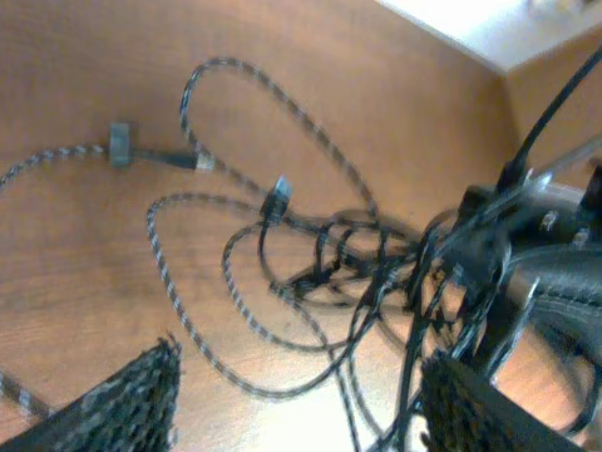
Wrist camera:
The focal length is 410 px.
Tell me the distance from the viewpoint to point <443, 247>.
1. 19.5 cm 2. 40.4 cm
1. 19.5 cm
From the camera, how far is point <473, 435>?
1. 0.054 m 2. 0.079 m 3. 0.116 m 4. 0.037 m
2. 0.079 m
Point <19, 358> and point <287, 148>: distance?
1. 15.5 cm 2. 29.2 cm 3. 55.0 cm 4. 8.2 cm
2. 29.2 cm
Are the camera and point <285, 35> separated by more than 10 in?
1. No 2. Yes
2. Yes
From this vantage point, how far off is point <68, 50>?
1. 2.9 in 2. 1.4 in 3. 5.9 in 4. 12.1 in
4. 12.1 in
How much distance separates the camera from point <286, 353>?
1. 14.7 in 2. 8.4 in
1. 14.7 in
